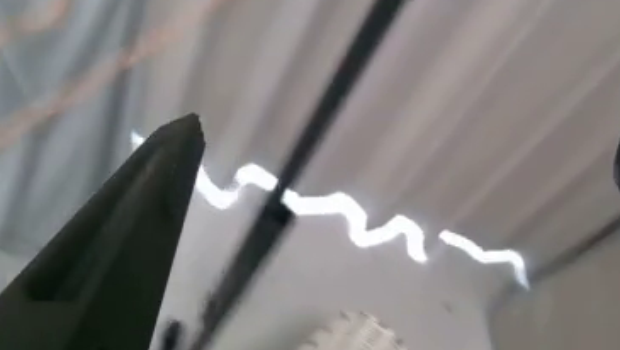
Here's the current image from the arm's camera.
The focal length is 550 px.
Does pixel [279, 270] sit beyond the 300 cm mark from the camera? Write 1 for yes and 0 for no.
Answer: 0
